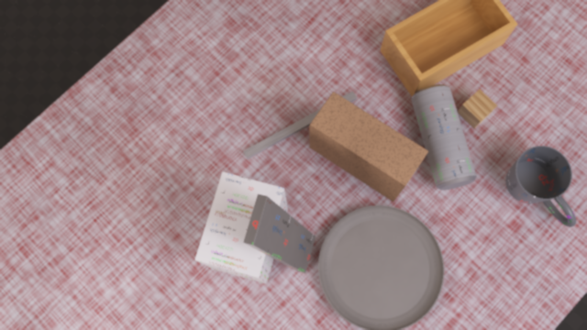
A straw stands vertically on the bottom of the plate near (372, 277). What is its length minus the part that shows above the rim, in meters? 0.012 m.
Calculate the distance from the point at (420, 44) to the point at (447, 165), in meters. 0.194 m.
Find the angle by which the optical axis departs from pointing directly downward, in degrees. 14 deg.
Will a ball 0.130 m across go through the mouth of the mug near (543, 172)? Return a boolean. False
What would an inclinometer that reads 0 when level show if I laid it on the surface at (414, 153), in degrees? 0 deg.
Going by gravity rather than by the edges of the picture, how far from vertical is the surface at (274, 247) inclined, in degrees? 14 deg.
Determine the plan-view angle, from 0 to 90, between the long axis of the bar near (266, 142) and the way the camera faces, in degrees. 65 deg.
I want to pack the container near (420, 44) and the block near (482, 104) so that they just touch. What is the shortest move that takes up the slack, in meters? 0.044 m.
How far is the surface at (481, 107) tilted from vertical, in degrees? 90 deg.
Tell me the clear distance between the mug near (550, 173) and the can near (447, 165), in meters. 0.044 m.
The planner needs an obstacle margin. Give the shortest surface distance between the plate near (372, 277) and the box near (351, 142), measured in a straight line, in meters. 0.010 m.
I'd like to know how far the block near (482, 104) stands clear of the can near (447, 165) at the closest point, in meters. 0.010 m.
